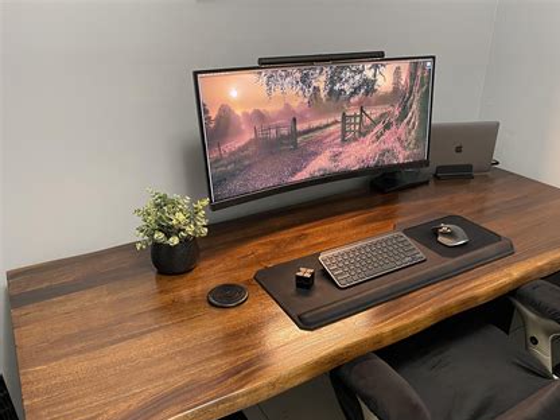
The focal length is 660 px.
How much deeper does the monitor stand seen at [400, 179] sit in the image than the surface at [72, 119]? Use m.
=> ~0.61 meters
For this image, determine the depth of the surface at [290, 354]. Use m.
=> ~1.64 meters
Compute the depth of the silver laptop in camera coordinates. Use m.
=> ~2.60 meters
